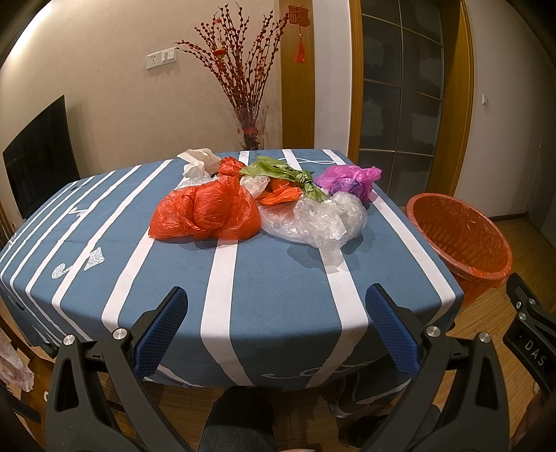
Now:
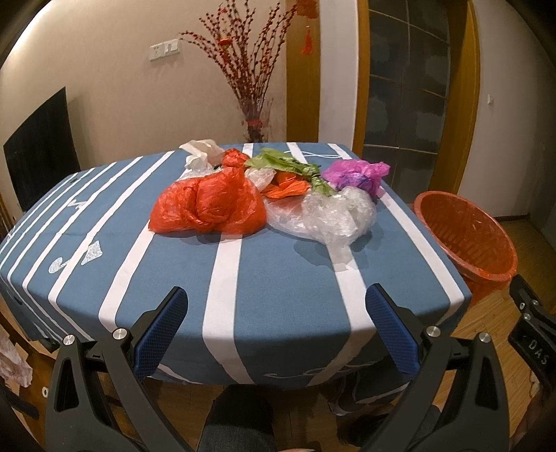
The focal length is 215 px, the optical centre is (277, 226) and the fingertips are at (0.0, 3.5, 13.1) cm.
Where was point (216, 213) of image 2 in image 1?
[213, 220]
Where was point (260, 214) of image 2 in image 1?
[255, 220]
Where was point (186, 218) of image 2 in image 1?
[184, 225]
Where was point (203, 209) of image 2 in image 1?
[200, 216]
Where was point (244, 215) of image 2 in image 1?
[239, 222]
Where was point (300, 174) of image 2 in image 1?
[293, 181]
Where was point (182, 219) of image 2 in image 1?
[180, 226]
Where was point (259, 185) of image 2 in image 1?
[254, 192]
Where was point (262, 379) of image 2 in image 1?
[262, 380]
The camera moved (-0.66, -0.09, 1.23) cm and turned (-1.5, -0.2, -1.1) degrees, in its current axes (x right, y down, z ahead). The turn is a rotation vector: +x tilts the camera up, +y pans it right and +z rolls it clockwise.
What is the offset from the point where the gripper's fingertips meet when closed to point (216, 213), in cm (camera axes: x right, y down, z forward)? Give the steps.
Match in image 1: (213, 220)
Lens distortion: small
Corrected for the turn = (213, 220) rotated by (1.5, 0.2, 1.1) degrees = (214, 213)
Parallax in x = 214 - 216 = -2 px, too small to triangulate
Depth ≈ 25.4 cm
Right of the camera ≈ -7.4 cm
Down from the camera ≈ -1.5 cm
From the fingertips = (right, down, depth) - fingertips = (-7.4, -1.5, 25.4) - (0.0, 3.5, 13.1) = (-7.4, -5.0, 12.3) cm
Would closing now pinch that exact spot? no
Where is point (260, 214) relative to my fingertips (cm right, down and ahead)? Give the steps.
Match in image 1: (255, 220)
Lens distortion: small
Corrected for the turn = (255, 220) rotated by (1.5, 0.2, 1.1) degrees = (256, 214)
Parallax in x = 256 - 260 = -4 px, too small to triangulate
Depth ≈ 27.8 cm
Right of the camera = (x - centre x) × depth / focal length = (260 - 277) × 27.8 / 215 = -2.2 cm
Down from the camera = (y - centre y) × depth / focal length = (214 - 226) × 27.8 / 215 = -1.6 cm
From the fingertips = (right, down, depth) - fingertips = (-2.2, -1.6, 27.8) - (0.0, 3.5, 13.1) = (-2.2, -5.1, 14.7) cm
Would closing now pinch that exact spot? no
